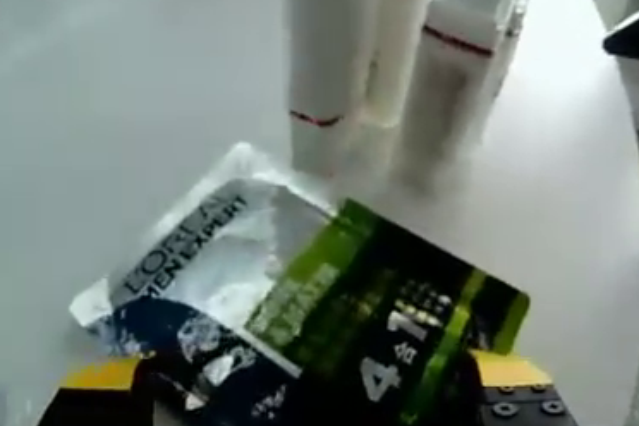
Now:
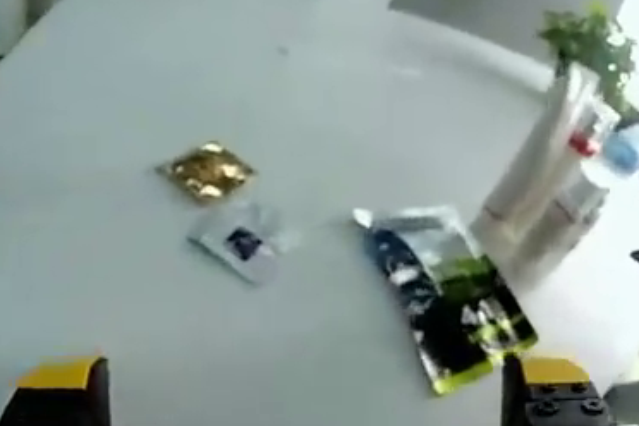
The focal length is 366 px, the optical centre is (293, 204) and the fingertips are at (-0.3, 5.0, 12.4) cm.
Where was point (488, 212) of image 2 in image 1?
[308, 121]
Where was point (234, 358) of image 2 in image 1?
out of view
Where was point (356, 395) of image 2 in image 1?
out of view
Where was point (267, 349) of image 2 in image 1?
out of view
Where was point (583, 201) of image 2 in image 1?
out of view
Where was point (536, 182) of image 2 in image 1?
[365, 22]
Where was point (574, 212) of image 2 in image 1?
[481, 31]
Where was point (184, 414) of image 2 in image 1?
out of view
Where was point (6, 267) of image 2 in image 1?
out of view
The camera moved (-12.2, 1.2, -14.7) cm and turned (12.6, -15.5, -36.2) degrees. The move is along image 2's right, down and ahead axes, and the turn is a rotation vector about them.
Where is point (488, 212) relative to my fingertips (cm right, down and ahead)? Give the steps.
Match in image 1: (308, 121)
Lens distortion: too large to triangulate
Depth by eye ≈ 29.5 cm
Right of the camera ≈ 17.6 cm
Down from the camera ≈ 0.7 cm
From the fingertips = (right, down, depth) − fingertips = (17.6, 0.7, 29.5) − (-0.3, 5.0, 12.4) = (17.9, -4.3, 17.1) cm
If I closed now, would that point be between the fingertips? no
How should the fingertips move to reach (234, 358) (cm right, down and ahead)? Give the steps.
Match in image 1: out of view, so can't triangulate
Depth by eye ≈ 19.1 cm
Right of the camera ≈ -3.3 cm
Down from the camera ≈ 8.6 cm
From the fingertips = (right, down, depth) − fingertips = (-3.3, 8.6, 19.1) − (-0.3, 5.0, 12.4) = (-3.0, 3.6, 6.7) cm
If I closed now, would that point be between the fingertips? no
